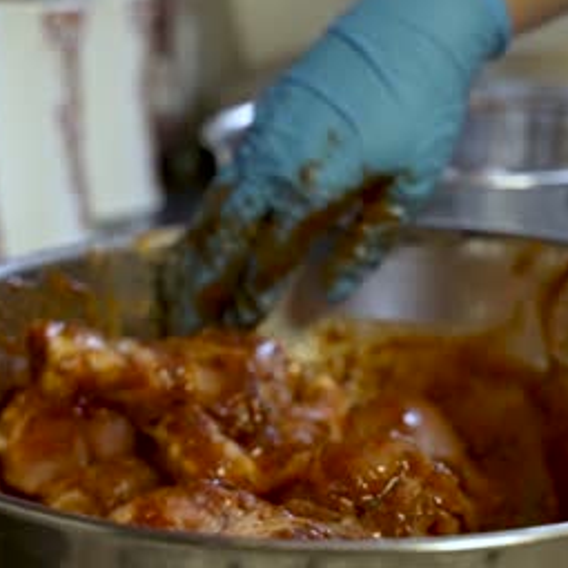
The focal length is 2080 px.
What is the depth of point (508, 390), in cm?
96.8
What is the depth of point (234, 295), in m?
0.96
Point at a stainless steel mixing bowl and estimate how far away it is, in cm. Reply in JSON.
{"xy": [555, 163], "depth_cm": 135.1}
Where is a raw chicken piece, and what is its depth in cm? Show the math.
Location: (201, 399)
Opposite edges: (32, 350), (337, 433)
Size in the image = √((337 - 32)² + (433 - 350)²) = 316 px
Real size ≈ 13.7 cm
Depth = focal length × real size / size in the image = 2080 × 13.7 / 316 = 90.2 cm
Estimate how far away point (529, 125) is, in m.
1.35
